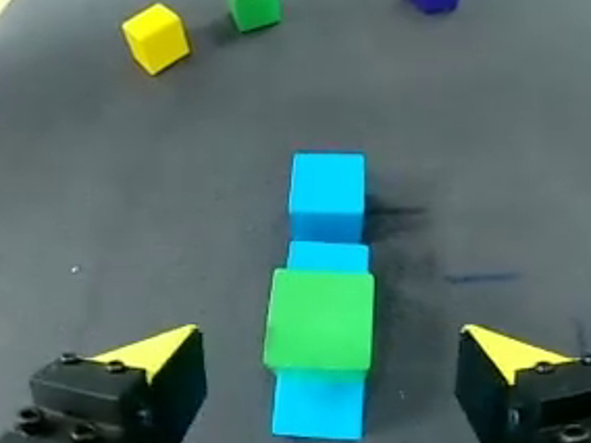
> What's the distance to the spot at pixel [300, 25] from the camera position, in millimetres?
278 mm
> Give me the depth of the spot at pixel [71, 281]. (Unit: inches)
7.9 in
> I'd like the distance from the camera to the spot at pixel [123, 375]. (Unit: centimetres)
7.4 cm
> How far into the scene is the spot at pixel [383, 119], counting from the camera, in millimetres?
231 mm
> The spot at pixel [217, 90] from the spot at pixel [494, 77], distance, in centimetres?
17.0 cm
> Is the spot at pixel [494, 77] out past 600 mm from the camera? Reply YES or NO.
NO
